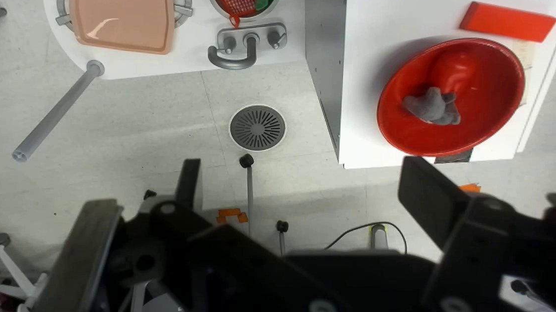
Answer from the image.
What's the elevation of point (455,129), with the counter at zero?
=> It's 28 mm up.
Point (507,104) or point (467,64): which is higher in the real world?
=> Point (507,104) is higher.
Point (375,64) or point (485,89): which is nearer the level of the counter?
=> It's point (375,64).
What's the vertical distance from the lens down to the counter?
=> The camera is at 434 mm.
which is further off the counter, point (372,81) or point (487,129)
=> It's point (487,129).
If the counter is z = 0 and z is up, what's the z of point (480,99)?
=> It's 25 mm up.
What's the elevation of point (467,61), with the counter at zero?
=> It's 24 mm up.
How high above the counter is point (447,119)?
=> It's 30 mm up.
